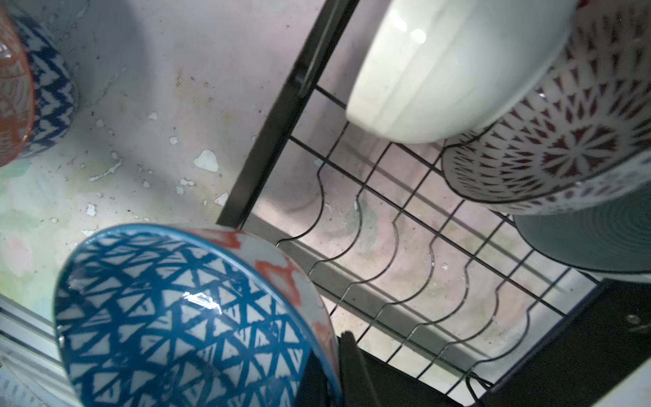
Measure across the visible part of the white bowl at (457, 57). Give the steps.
True size ≈ 7.6 cm
Edges: (360, 71), (545, 71)
Size in the image = 545 − 360 = 185 px
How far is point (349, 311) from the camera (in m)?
0.229
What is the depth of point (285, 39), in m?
0.178
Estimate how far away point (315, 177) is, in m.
0.200
